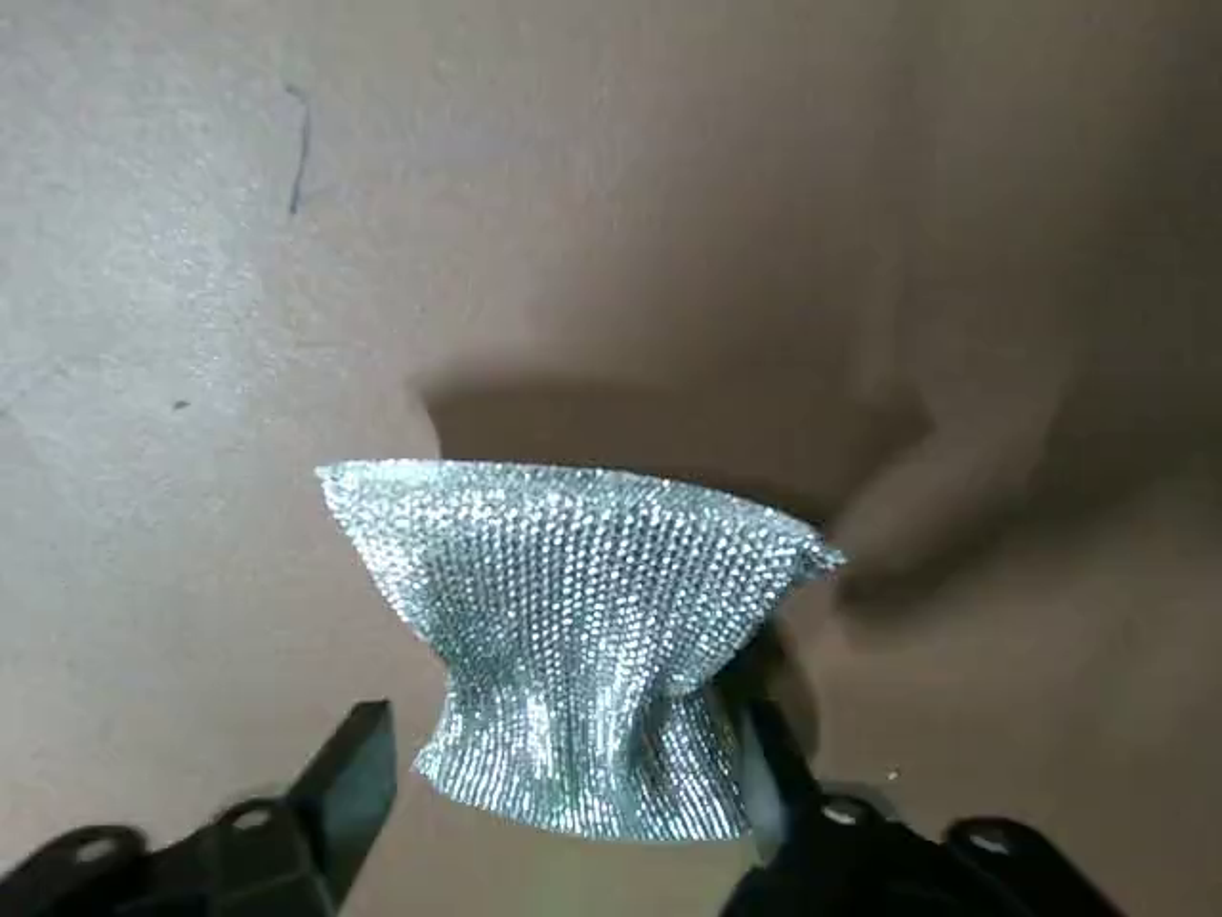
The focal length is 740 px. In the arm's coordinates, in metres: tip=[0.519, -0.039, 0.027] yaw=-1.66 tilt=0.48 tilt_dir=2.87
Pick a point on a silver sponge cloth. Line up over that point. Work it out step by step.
Silver sponge cloth: pixel (581, 639)
Going straight down, the gripper lands at: (575, 707)
Offset right in the image ≈ 0.002 m
Offset up in the image ≈ 0.020 m
Image right, in the arm's axes = (cos(yaw), sin(yaw)) = (cos(-1.66), sin(-1.66)) = (-0.089, -0.996)
Image up, in the arm's axes = (-sin(yaw), cos(yaw)) = (0.996, -0.089)
Move = offset right × image right + offset up × image up = 0.002 × (-0.089, -0.996) + 0.020 × (0.996, -0.089) = (0.020, -0.004) m
New position = tip + move = (0.519, -0.039) + (0.020, -0.004) = (0.539, -0.043) m
Length of the move = √(0.020² + (-0.004)²) = 0.02040 m
Already lined up (within 0.02 m)? 0.02040 ≥ 0.02, so no
